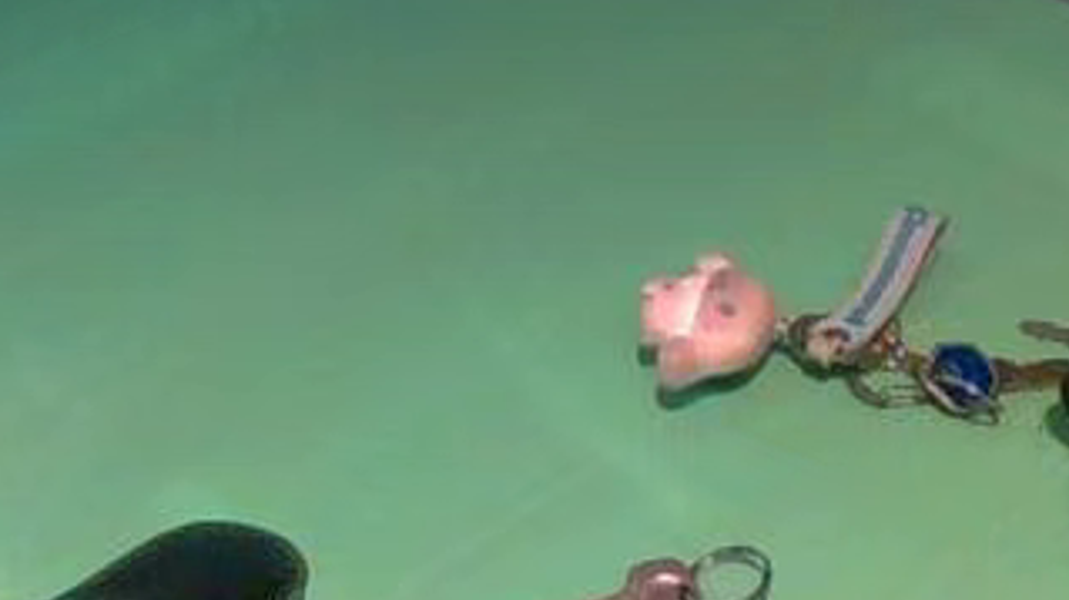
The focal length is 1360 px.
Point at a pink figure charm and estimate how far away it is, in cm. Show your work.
Position in the image: (715, 313)
Endpoints: (644, 342), (773, 295)
Span in pixels = sqrt((773 - 644)^2 + (342 - 295)^2) = 137 px
Actual span: about 3.7 cm
Distance = focal length * actual span / span in pixels = 1360 * 3.7 / 137 = 36.7 cm
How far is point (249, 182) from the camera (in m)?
0.437
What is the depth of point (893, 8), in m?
0.503
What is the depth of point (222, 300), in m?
0.399
